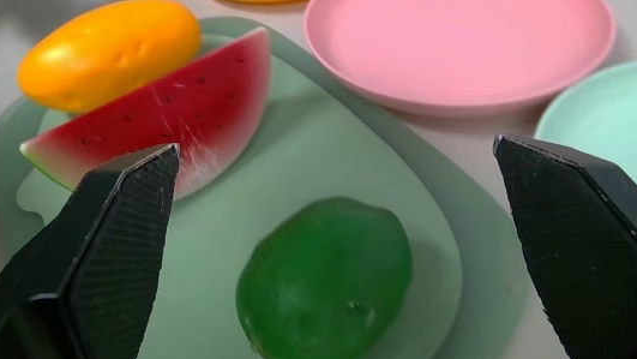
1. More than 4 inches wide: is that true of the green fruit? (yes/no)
no
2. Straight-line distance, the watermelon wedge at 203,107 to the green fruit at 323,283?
approximately 4.8 inches
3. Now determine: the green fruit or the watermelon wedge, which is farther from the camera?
the watermelon wedge
